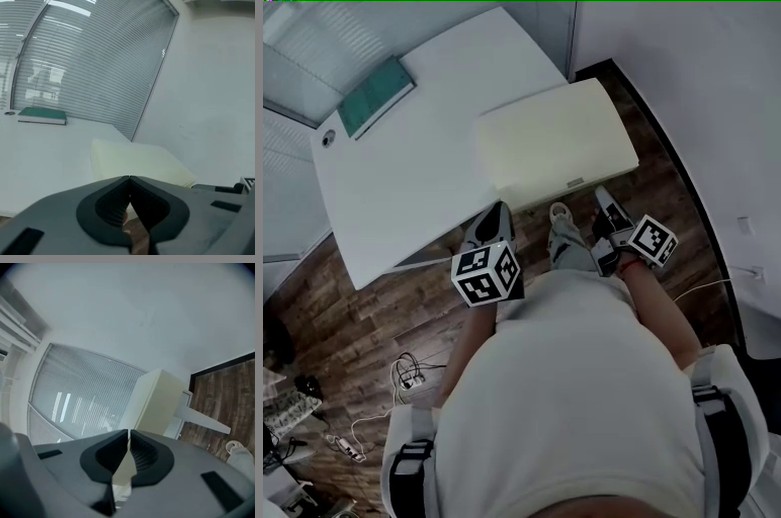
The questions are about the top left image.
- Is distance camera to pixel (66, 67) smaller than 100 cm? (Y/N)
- Y.
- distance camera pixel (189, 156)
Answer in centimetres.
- 78.3 cm, roughly.
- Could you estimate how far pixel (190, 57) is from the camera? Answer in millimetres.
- I'd estimate 728 mm.
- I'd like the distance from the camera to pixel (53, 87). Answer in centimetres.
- It's 48.5 cm away.
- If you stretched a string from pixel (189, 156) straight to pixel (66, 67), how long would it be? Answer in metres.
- They're about 1.262 m apart.
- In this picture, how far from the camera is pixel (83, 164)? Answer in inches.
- Pixel (83, 164) sits about 10.2 in away.
